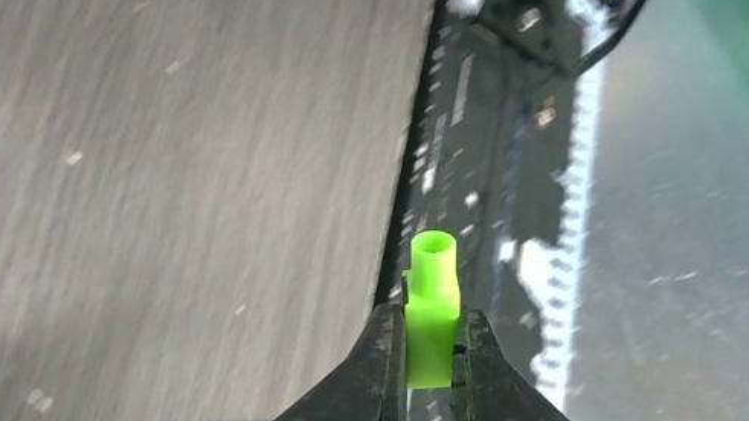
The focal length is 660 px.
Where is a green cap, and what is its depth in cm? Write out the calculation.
Location: (433, 307)
Endpoints: (405, 309), (459, 309)
Apparent span = 459 - 405 = 54 px
Real span: about 1.1 cm
Distance from the camera = focal length * real span / apparent span = 660 * 1.1 / 54 = 13.4 cm
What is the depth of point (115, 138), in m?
0.226
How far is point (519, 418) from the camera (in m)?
0.085
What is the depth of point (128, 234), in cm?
22.6
